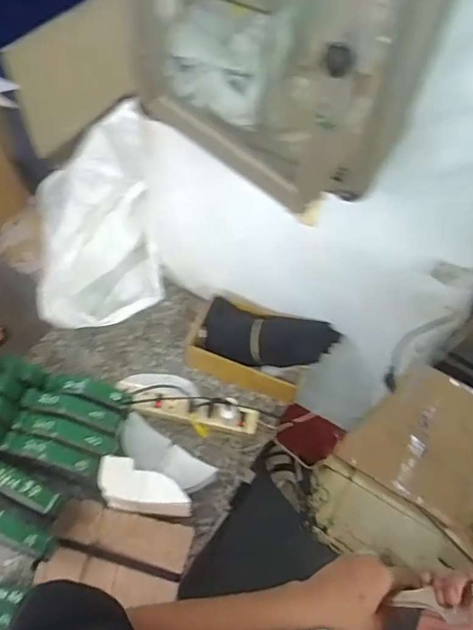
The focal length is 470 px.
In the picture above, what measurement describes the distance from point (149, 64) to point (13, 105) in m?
1.86

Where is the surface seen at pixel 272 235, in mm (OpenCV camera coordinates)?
(79, -173, 1028)

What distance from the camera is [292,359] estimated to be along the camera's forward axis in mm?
994

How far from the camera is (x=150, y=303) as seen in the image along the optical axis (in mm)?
1089

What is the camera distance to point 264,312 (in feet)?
3.38

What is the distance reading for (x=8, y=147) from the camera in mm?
2113

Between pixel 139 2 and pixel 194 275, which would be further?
pixel 194 275

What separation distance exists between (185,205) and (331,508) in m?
1.17

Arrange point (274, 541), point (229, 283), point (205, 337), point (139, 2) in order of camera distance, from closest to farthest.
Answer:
point (139, 2) → point (205, 337) → point (229, 283) → point (274, 541)

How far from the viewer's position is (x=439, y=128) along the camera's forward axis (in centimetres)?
64.5

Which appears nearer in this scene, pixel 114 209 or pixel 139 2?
pixel 139 2

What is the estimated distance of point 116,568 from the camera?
83.8 cm

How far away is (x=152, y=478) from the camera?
76.3cm

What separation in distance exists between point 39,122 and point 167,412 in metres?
1.72

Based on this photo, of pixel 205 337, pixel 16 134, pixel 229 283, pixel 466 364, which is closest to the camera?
pixel 205 337

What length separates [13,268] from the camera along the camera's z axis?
200.8 cm

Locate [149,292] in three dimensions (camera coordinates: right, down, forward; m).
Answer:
(-0.201, -0.053, 1.094)

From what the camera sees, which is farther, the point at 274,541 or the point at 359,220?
the point at 274,541

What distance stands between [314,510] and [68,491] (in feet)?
3.25

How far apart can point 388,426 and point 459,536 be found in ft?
1.39

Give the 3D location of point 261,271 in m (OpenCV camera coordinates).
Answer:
(0.057, -0.100, 1.088)

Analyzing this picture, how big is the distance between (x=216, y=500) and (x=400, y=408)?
3.699 feet

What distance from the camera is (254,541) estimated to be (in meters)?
1.53
